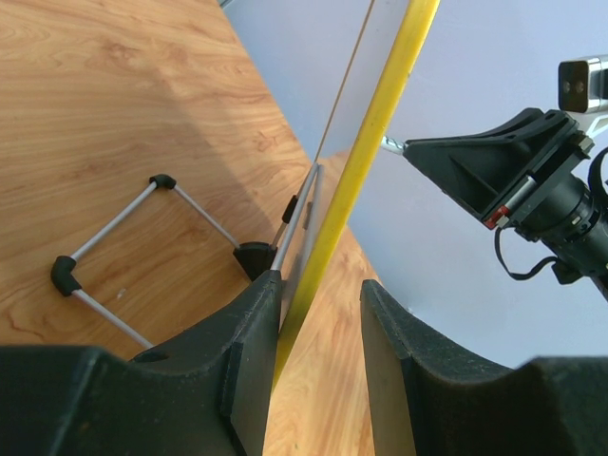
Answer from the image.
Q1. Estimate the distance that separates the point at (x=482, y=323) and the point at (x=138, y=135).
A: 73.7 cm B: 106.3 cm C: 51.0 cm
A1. A

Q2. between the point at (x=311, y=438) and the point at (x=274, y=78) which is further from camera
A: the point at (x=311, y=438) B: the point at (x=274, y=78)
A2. B

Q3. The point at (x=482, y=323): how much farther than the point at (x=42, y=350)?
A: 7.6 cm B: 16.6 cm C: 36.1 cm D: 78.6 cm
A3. D

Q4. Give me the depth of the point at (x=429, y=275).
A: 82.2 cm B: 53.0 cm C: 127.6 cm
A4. A

